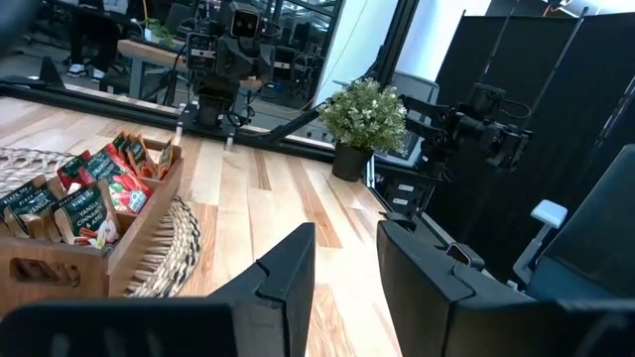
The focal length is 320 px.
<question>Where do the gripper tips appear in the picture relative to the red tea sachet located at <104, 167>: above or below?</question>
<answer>The gripper tips appear below the red tea sachet located at <104, 167> in the picture.</answer>
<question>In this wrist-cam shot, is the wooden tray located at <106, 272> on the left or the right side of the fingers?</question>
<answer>To reach the wooden tray located at <106, 272>, the hand has to go left.</answer>
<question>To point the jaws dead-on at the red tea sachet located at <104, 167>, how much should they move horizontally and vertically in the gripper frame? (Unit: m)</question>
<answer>To line the gripper up with the red tea sachet located at <104, 167> in its own frame, it should move 0.219 m to the left and 0.037 m down.</answer>
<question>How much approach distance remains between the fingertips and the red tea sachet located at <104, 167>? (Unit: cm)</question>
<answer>Only counting the approach direction, the red tea sachet located at <104, 167> is forward of the fingertip plane by 19.8 cm.</answer>
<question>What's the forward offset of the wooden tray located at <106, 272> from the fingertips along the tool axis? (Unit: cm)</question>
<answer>Depth-wise, along the approach, the wooden tray located at <106, 272> lies in front of the fingers by 9.9 cm.</answer>
